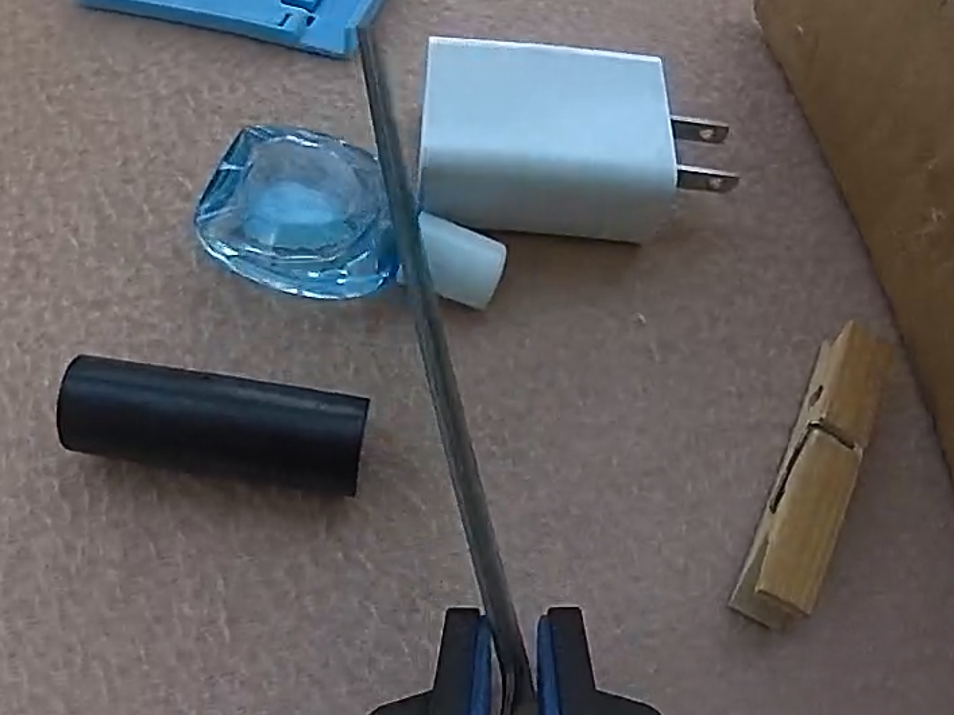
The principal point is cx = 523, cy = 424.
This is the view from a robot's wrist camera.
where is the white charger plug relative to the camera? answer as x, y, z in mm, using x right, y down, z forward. [5, -48, 139]
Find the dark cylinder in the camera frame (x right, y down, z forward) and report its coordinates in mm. [-52, 0, 122]
